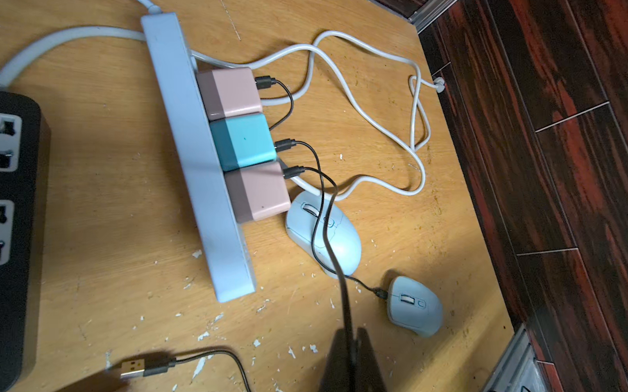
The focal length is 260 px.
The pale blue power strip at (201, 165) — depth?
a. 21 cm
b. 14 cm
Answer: a. 21 cm
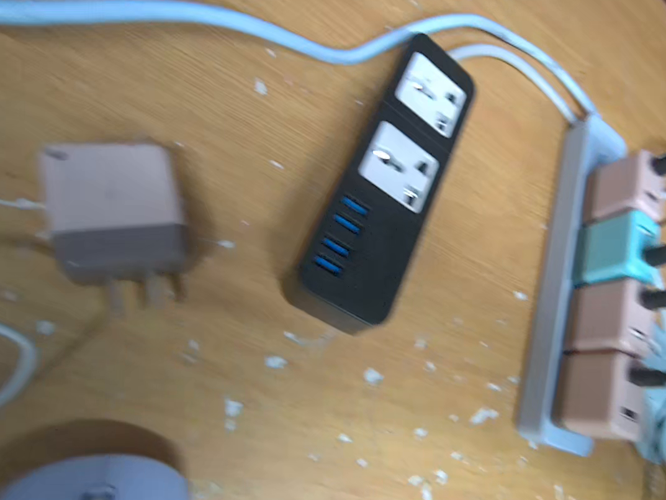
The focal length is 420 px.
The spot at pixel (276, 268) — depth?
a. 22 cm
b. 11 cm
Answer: a. 22 cm
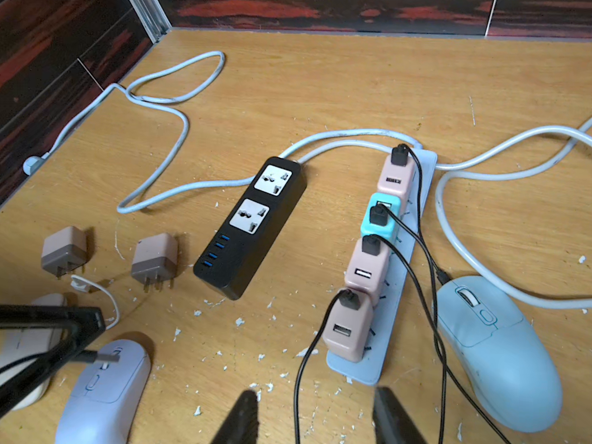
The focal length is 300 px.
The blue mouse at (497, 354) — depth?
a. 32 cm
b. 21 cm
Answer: b. 21 cm
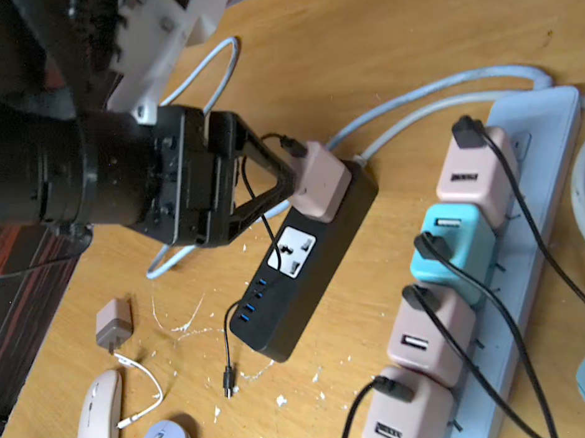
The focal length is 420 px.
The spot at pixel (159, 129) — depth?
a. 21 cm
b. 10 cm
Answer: a. 21 cm
